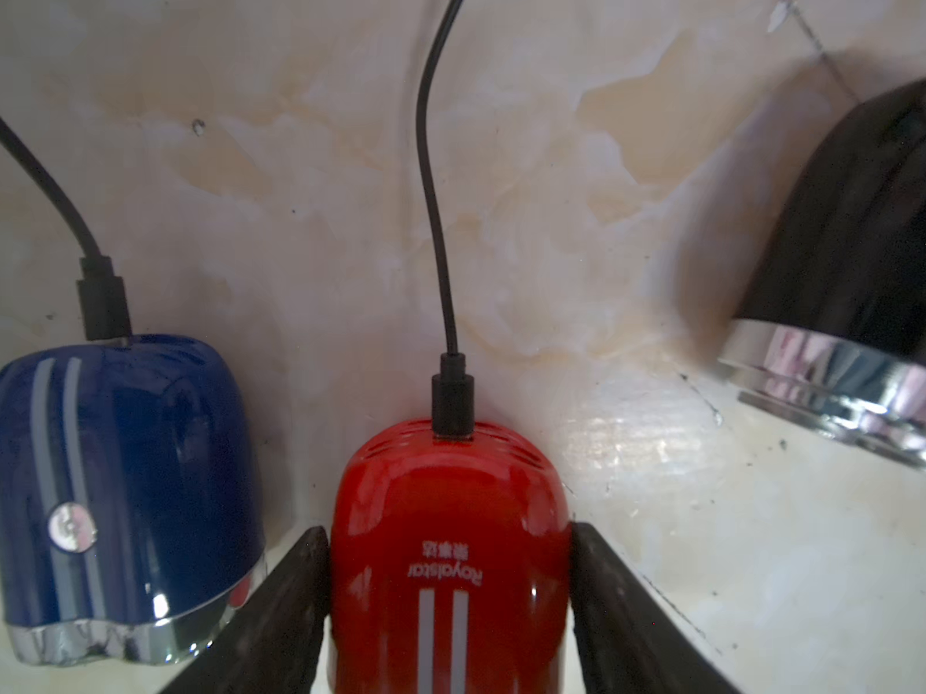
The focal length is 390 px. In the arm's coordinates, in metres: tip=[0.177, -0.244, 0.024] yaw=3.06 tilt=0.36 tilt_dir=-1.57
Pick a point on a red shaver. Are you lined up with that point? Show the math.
Red shaver: at (448, 527)
Spot straight below the gripper: (442, 554)
Gap right in the picture: about 0.002 m
Gap up in the picture: about 0.017 m
Picture right, in the arm's axes = (cos(yaw), sin(yaw)) = (cos(3.06), sin(3.06)) = (-0.997, 0.082)
Picture up, in the arm's axes = (-sin(yaw), cos(yaw)) = (-0.082, -0.997)
Move = gap right * picture right + gap up * picture up = 0.002 * (-0.997, 0.082) + 0.017 * (-0.082, -0.997) = (-0.003, -0.017) m
Target = tip + move = (0.177, -0.244) + (-0.003, -0.017) = (0.174, -0.261) m
Length of the move = sqrt((-0.003)^2 + (-0.017)^2) = 0.017 m
Lined up (within 0.02 m)? 0.017 < 0.02, so yes
